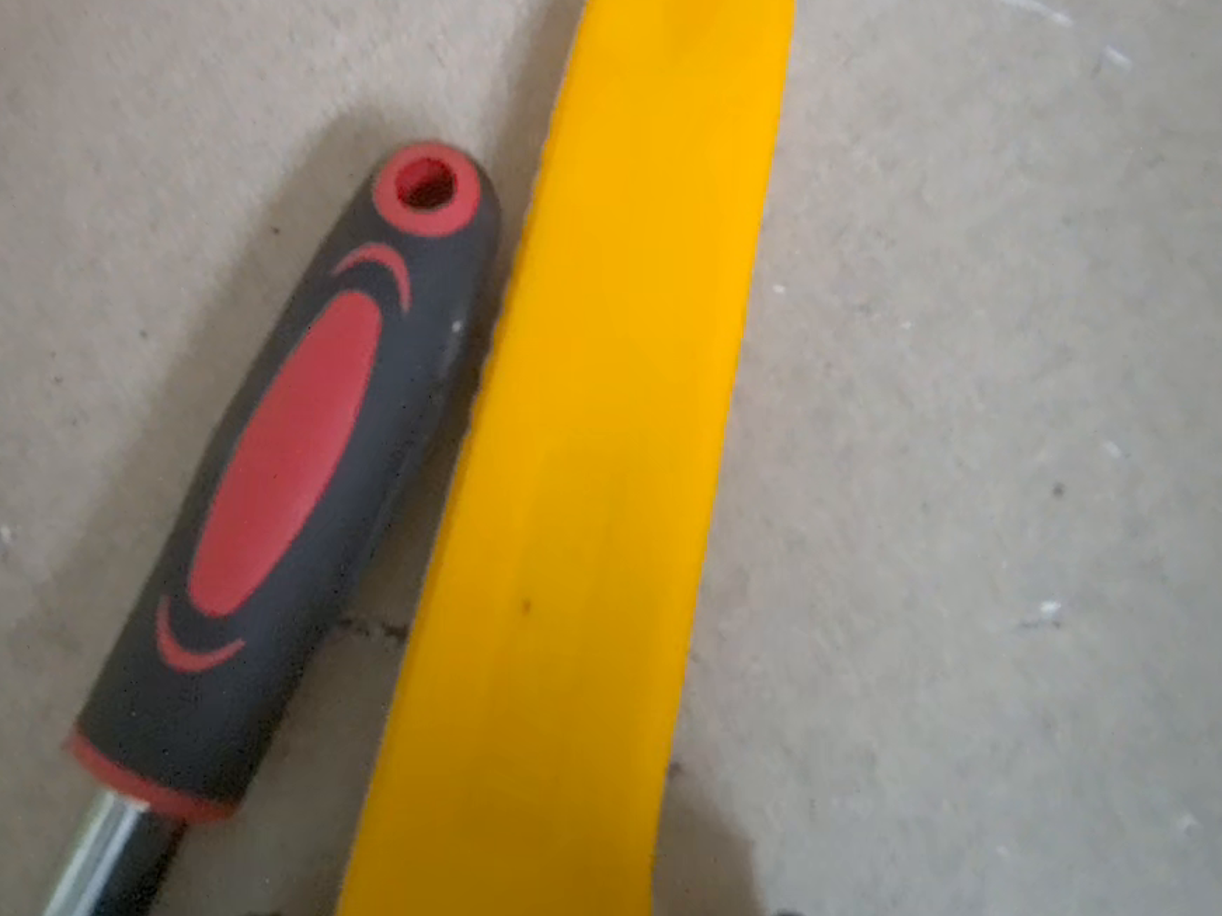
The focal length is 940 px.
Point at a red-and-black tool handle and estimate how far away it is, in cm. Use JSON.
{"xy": [357, 371], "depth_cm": 9.1}
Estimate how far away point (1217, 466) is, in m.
0.11
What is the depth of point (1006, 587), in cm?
10.5
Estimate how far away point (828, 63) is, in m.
0.12
